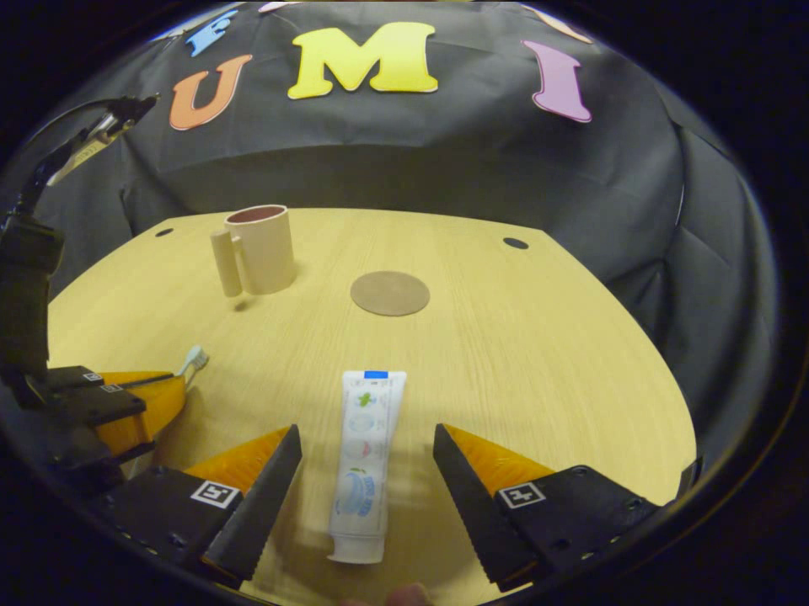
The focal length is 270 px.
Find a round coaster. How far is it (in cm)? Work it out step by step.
Pixel: (391, 293)
Opposite edges: (350, 293), (429, 293)
Size in the image = 429 - 350 = 79 px
Physical size ≈ 8.8 cm
Distance from the camera = focal length * physical size / size in the image = 270 * 8.8 / 79 = 30.1 cm
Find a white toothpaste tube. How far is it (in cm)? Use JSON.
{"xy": [372, 388], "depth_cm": 18.4}
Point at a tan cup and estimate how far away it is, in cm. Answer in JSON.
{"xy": [253, 242], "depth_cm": 24.4}
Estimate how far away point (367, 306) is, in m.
0.274
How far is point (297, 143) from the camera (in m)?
0.482
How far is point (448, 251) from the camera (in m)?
0.399
